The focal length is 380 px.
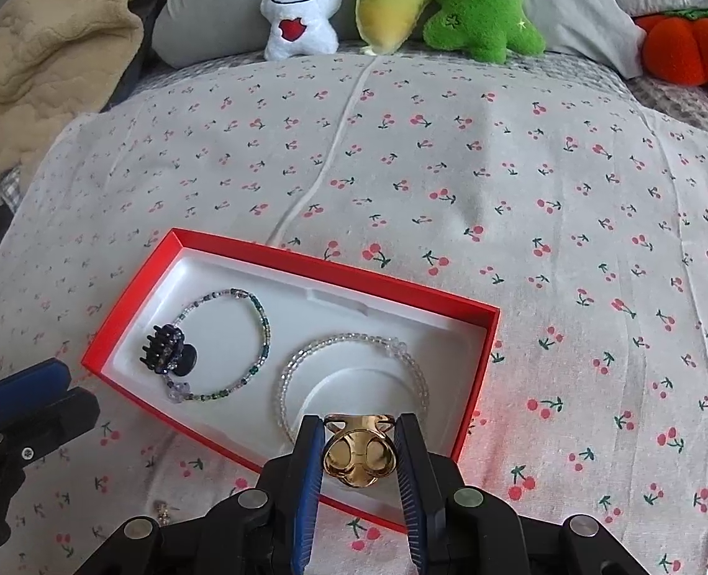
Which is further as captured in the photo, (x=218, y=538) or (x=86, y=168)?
(x=86, y=168)

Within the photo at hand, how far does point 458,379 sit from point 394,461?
0.047 meters

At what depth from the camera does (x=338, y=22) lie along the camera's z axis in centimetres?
47.1

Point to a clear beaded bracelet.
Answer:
[291, 383]

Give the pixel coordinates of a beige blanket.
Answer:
[49, 41]

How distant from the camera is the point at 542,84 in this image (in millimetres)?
305

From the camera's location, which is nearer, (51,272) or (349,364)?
(349,364)

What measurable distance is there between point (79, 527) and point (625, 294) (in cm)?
36.0

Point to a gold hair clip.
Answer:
(359, 454)

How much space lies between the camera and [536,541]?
0.060 metres

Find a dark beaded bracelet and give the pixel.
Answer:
(260, 339)

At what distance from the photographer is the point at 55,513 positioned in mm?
148

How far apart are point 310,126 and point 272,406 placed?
26.0cm

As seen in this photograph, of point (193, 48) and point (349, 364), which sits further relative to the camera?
point (193, 48)

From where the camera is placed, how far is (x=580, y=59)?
0.465m

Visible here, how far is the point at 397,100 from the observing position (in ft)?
1.030

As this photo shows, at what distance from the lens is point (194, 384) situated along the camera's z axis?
0.535ft

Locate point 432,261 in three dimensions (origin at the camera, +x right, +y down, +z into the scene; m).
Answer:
(0.045, -0.015, 0.218)

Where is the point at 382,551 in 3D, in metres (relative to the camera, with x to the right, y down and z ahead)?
(0.012, 0.113, 0.137)

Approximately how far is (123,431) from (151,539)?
0.525 feet

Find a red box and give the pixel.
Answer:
(474, 383)

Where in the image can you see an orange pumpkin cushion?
(701,48)

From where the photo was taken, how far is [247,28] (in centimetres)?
53.5
